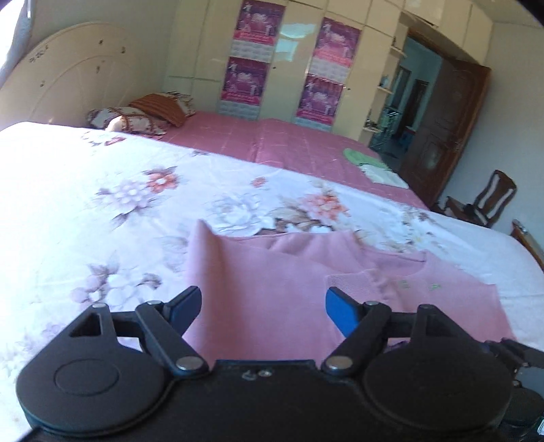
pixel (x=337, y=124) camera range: 239 cm
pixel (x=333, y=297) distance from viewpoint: 13 cm
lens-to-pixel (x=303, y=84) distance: 213 cm
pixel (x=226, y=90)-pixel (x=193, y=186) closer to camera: pixel (x=193, y=186)
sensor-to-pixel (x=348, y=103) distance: 225 cm
